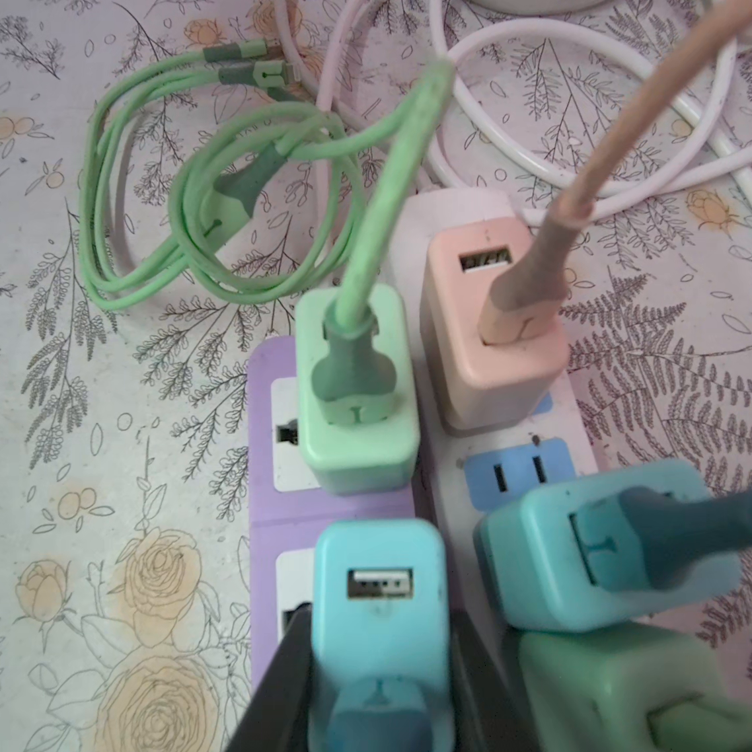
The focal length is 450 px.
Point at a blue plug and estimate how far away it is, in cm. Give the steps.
Pixel: (380, 590)
Edge pixels: (313, 656), (448, 653)
Size in the image = √((448 − 313)² + (656 − 653)²) = 135 px
Physical size ≈ 2.4 cm
Distance = focal length × physical size / size in the image = 450 × 2.4 / 135 = 8.0 cm
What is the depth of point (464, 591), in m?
0.127
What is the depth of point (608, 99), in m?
0.225
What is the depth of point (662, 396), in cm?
17.7
